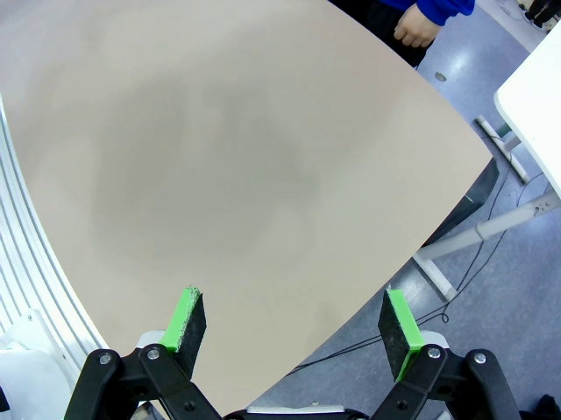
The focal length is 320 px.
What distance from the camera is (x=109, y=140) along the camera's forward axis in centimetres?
37.1

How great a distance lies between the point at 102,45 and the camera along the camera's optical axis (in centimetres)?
41.9

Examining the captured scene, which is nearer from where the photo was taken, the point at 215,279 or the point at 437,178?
the point at 215,279

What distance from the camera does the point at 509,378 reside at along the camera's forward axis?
118.8 cm

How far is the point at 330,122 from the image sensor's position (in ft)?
1.35

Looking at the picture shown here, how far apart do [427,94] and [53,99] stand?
602 mm

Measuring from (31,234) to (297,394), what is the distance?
107.1 cm

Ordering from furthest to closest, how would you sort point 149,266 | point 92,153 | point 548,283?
point 548,283 > point 92,153 > point 149,266

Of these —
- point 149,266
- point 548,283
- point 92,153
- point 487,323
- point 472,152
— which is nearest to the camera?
point 149,266

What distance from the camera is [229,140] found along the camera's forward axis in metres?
0.39

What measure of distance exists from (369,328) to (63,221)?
117.8 cm

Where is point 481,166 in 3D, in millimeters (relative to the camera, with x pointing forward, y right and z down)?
(426, 316, -79)

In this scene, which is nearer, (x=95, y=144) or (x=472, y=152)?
(x=95, y=144)

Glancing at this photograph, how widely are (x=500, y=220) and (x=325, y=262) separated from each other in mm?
736

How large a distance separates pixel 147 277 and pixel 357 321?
3.484ft

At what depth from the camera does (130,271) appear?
328 mm

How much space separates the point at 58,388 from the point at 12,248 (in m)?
0.27

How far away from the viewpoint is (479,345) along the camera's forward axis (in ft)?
4.04

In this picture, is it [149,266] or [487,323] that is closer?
[149,266]

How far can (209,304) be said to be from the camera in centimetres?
32.8

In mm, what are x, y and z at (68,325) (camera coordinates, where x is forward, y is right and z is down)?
(423, -355, 183)

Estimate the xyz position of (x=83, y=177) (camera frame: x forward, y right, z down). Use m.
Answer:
(0.353, -0.255, -0.052)

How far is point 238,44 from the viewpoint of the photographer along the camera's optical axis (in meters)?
0.44
